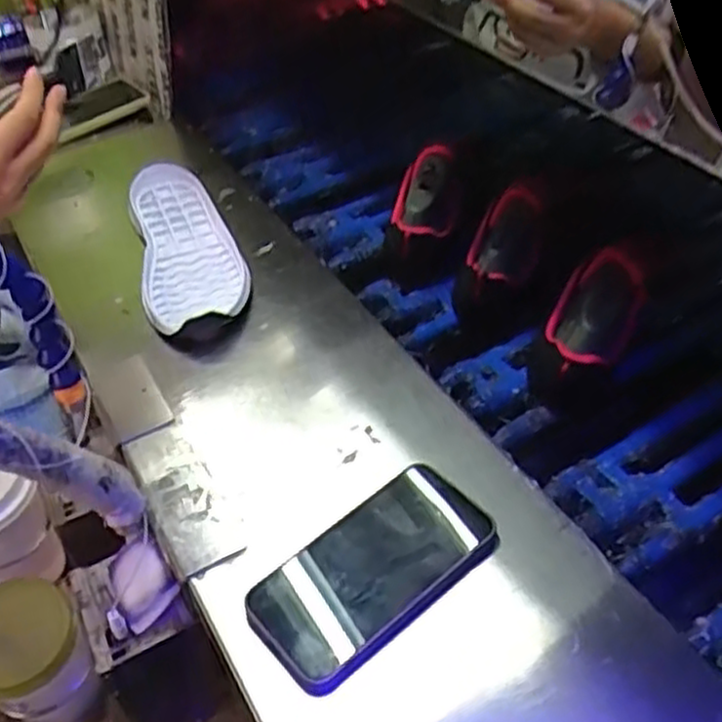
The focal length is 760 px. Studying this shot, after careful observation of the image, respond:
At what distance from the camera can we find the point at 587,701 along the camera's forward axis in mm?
491

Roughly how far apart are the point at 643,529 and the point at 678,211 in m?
0.383

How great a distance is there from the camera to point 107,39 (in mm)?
1101

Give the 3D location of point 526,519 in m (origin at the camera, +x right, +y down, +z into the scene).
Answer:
(0.116, 0.112, 0.534)

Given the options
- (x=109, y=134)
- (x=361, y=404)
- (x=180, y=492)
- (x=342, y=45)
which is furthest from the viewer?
(x=342, y=45)

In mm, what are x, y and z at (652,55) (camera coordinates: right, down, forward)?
(298, -313, 778)

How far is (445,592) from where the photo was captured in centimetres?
50.1

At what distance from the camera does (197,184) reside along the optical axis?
2.750 feet

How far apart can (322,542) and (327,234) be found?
1.439 ft

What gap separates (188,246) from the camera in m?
0.773

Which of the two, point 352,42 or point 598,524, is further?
point 352,42

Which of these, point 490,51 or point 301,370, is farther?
point 490,51

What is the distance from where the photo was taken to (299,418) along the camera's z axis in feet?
1.998

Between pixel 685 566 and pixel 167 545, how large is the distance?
370 mm

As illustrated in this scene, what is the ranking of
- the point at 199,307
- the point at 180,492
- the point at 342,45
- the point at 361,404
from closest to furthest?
1. the point at 180,492
2. the point at 361,404
3. the point at 199,307
4. the point at 342,45

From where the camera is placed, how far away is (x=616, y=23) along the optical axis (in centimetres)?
82.8

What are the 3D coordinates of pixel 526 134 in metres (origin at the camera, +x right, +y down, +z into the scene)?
(0.212, -0.290, 0.971)

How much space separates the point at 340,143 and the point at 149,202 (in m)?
0.319

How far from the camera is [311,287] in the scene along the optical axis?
734mm

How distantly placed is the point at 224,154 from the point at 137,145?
0.117m

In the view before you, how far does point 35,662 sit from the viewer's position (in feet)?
1.638

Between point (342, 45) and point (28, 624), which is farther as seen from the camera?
point (342, 45)

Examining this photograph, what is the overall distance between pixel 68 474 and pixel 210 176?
1.759ft
